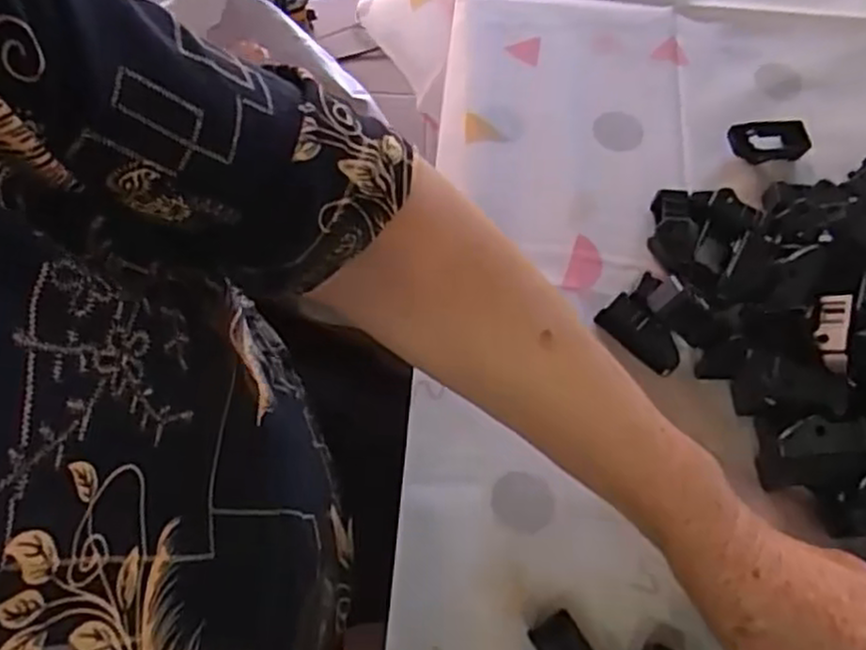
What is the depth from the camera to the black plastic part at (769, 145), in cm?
47.9
